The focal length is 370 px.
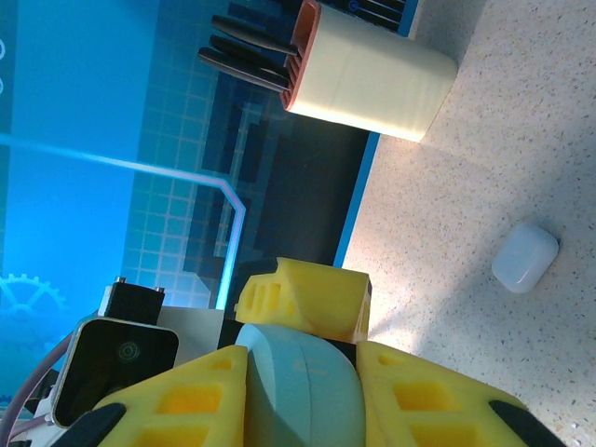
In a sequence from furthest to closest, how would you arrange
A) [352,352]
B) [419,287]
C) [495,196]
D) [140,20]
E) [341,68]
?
[140,20] → [419,287] → [341,68] → [495,196] → [352,352]

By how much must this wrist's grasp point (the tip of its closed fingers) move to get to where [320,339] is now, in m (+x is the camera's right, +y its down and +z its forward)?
(0.004, -0.006, 0.001)

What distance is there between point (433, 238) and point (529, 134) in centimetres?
16.2

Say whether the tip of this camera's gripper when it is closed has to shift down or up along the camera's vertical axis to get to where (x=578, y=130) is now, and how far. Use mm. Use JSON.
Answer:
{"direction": "up", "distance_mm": 117}

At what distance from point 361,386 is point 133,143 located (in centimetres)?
65.4

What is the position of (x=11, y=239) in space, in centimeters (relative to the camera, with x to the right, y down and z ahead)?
(-49.0, 2.1, 61.4)

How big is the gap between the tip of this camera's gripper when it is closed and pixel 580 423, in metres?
0.290

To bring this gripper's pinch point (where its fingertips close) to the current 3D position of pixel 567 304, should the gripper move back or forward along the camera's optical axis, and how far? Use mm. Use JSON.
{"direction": "forward", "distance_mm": 196}

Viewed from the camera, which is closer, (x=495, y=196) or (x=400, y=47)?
(x=495, y=196)

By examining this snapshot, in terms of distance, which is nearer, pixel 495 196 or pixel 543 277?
pixel 543 277

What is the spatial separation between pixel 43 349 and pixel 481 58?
0.863 m

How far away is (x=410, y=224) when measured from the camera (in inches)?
20.42

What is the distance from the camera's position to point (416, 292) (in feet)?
1.565

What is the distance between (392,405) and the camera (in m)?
0.062

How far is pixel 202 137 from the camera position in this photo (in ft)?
2.144

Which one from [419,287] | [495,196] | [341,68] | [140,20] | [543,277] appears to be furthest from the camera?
[140,20]

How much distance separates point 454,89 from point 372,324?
13.99 inches

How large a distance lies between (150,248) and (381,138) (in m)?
0.470

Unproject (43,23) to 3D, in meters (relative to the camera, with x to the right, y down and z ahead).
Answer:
(-0.389, -0.309, 0.548)

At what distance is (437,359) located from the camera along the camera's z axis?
1.370 feet

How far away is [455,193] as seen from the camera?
43.9cm

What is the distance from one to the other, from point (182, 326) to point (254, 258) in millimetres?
558

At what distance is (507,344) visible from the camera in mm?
335

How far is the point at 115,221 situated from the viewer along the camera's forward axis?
0.653 meters

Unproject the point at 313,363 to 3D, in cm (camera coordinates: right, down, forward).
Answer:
(0.3, 3.1, 8.2)

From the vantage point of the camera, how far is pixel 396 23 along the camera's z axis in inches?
26.31
